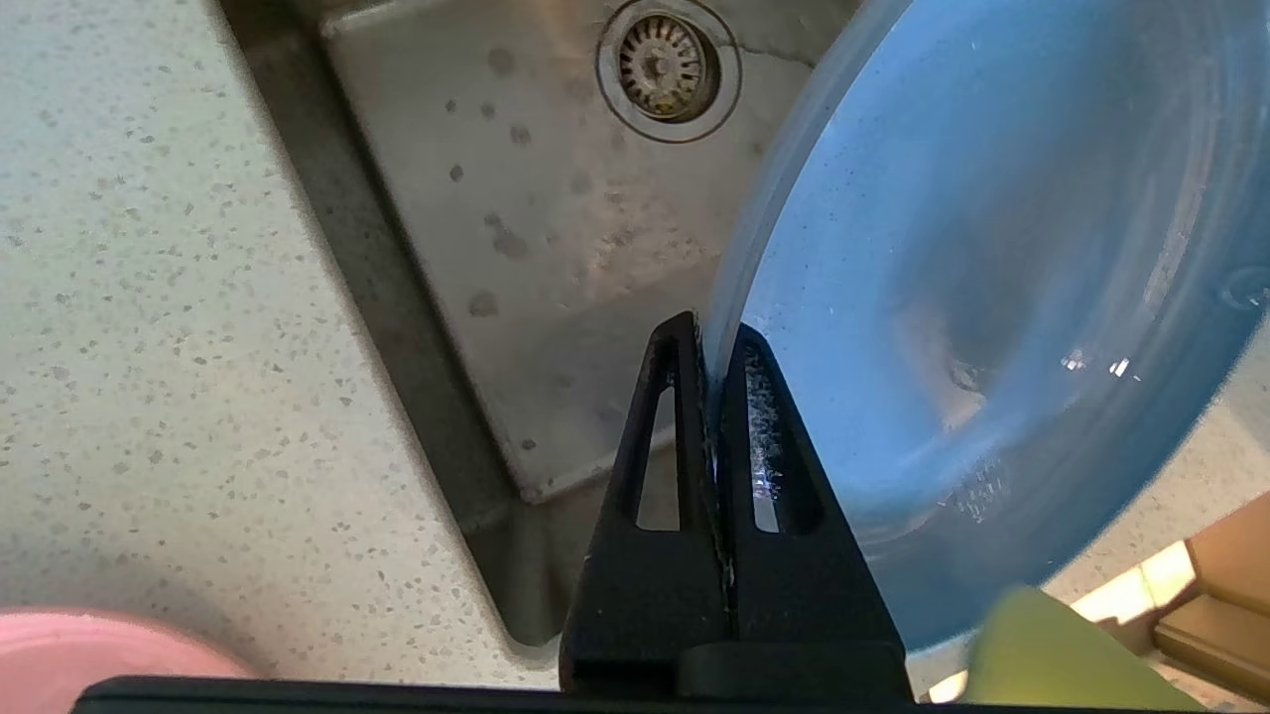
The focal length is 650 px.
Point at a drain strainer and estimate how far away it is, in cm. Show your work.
Location: (668, 60)
Edge pixels: (597, 71), (739, 71)
Span in pixels = 739 − 597 = 142 px
True span ≈ 11.9 cm
Depth = focal length × true span ÷ span in pixels = 650 × 11.9 ÷ 142 = 54.5 cm
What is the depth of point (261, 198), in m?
0.248
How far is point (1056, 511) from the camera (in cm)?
20.5
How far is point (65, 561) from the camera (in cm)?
23.7
